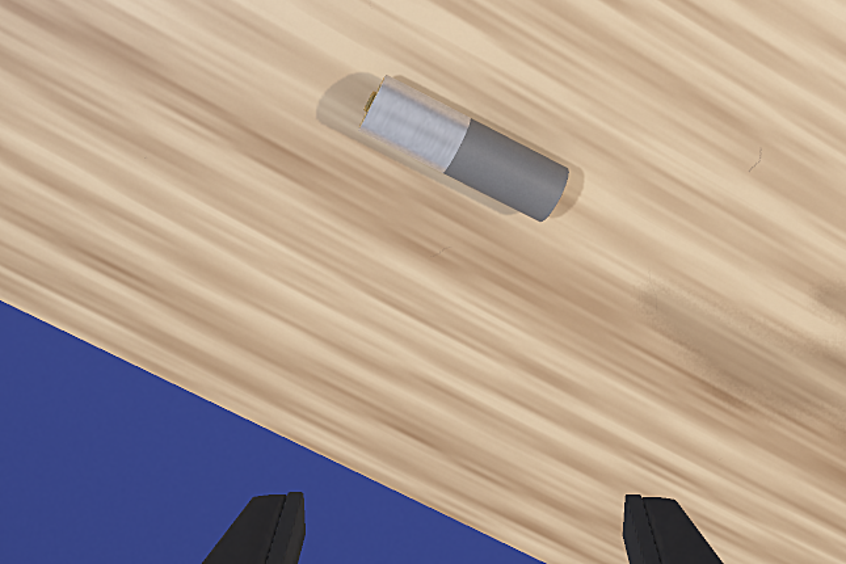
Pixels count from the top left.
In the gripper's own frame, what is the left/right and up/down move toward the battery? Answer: About 0.0 in left and 0.5 in up.
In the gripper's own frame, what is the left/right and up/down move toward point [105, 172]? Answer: About 5.0 in left and 0.0 in up.
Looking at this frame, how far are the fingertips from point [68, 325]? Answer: About 9.9 in straight-line.
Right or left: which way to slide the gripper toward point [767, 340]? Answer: Right!
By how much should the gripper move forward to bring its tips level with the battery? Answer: Roughly 7.0 in.
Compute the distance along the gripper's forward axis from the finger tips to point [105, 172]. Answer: That'd be 7.7 in.
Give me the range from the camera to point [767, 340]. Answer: Somewhere near 14.0 in.
